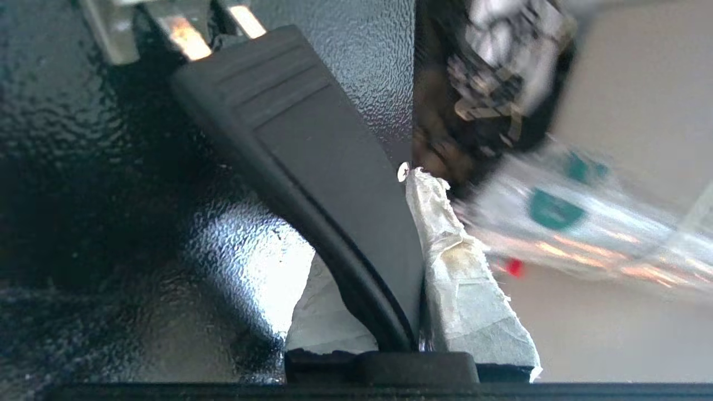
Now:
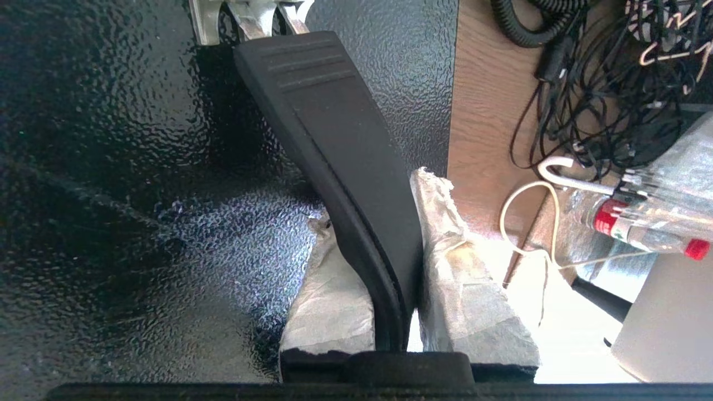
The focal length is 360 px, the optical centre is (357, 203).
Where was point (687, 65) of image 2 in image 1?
[502, 122]
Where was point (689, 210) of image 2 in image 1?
[497, 235]
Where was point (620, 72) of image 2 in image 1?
[451, 124]
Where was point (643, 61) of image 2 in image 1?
[466, 117]
